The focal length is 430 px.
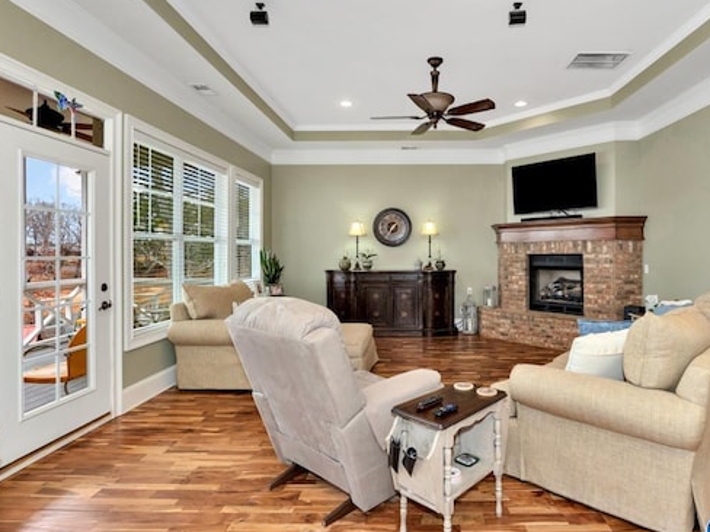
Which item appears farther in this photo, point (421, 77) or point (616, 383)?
point (421, 77)

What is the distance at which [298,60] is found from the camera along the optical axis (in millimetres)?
4121

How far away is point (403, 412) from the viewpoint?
1908 mm

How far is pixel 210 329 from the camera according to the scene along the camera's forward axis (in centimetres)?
406

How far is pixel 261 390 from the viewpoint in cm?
234

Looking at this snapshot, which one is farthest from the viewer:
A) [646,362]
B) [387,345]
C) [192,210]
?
[387,345]

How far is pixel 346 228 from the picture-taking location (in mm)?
6976

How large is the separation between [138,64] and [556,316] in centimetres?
545

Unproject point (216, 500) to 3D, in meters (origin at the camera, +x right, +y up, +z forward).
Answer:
(-0.72, -1.24, 2.38)

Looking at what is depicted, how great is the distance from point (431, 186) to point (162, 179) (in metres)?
4.01

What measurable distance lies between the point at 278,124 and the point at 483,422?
4680 millimetres

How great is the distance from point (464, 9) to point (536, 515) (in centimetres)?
335

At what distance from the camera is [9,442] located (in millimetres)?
2752

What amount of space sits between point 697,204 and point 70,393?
5.83 meters

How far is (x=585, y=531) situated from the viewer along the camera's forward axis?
195 centimetres

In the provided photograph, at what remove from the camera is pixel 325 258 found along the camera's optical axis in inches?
277

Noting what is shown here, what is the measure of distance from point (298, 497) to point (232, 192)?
13.5 ft

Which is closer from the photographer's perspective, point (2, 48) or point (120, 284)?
point (2, 48)

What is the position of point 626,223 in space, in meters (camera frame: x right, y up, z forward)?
(3.43, 0.54, 5.13)

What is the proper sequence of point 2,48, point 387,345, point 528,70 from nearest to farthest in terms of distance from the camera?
point 2,48 < point 528,70 < point 387,345

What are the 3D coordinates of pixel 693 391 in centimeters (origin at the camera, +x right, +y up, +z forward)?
(140, -52, 167)

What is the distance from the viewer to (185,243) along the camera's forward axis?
4842mm

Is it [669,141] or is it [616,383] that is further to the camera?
[669,141]
